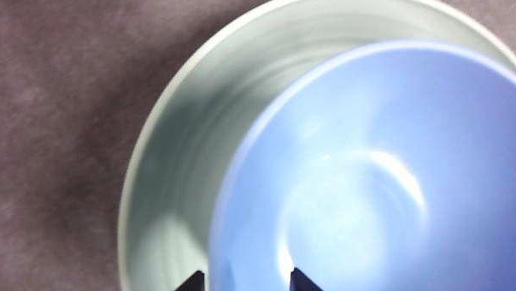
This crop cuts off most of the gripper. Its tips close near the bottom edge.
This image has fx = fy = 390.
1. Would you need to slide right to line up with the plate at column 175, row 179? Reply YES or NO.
NO
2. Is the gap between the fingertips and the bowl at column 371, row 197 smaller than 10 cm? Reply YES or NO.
YES
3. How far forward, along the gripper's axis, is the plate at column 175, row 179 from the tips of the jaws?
0.037 m
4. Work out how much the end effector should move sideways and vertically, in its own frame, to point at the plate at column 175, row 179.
left 0.030 m / up 0.021 m
